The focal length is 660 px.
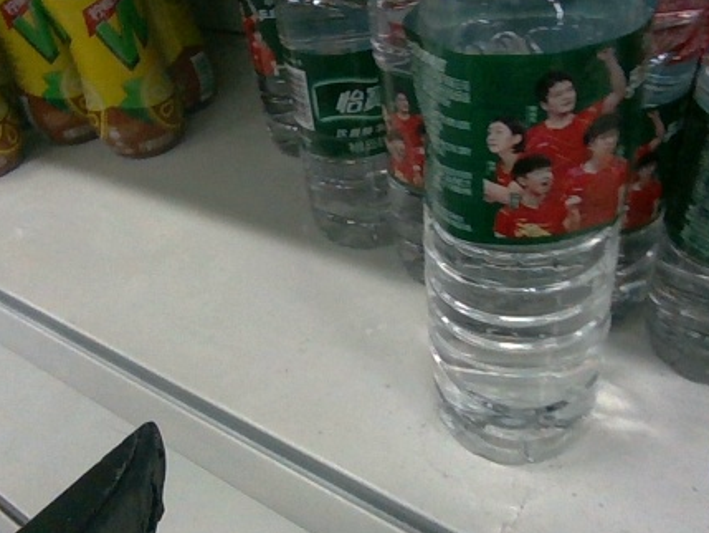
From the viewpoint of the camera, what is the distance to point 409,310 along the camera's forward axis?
331mm

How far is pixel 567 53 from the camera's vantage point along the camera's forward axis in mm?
150

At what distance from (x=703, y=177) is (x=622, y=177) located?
72 millimetres

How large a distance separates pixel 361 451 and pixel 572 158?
0.155 metres

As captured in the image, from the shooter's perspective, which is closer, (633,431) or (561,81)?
(561,81)

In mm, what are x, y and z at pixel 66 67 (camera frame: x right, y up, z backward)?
(-210, 145, -493)

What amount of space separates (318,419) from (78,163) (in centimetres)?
32.4

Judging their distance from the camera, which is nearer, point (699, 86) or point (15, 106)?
point (699, 86)

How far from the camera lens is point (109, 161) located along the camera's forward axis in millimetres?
498

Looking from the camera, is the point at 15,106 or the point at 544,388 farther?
the point at 15,106

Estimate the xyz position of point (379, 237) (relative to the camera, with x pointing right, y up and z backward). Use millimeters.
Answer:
(14, 15, -367)

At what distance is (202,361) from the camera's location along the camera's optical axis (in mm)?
321

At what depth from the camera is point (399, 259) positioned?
362mm

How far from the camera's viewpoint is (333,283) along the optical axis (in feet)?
1.166

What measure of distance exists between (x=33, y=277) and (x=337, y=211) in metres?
0.187

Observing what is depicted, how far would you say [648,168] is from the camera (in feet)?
0.790

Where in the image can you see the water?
[526, 194]

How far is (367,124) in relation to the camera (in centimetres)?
32.4
